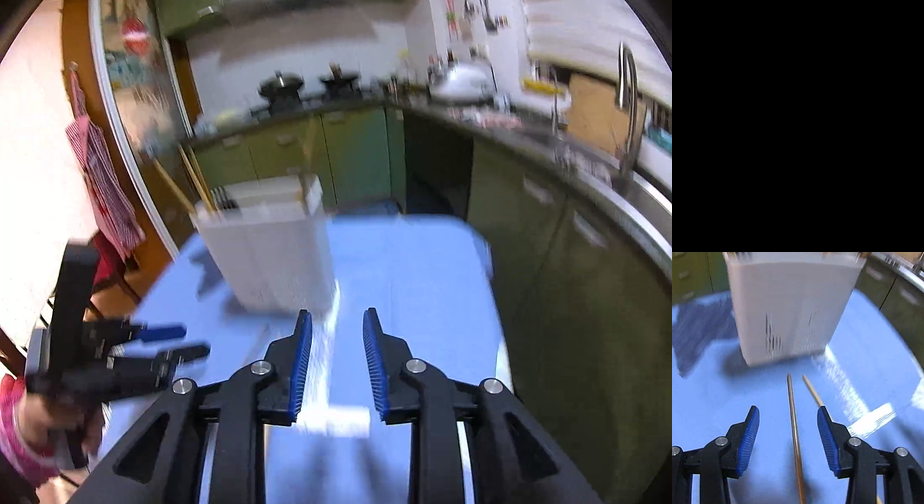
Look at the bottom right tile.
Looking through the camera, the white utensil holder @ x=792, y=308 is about 6 inches away.
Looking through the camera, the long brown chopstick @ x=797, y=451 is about 7 inches away.
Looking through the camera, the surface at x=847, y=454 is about 3 inches away.
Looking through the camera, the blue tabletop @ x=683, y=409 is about 7 inches away.
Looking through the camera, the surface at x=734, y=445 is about 3 inches away.
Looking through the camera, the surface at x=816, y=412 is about 8 inches away.
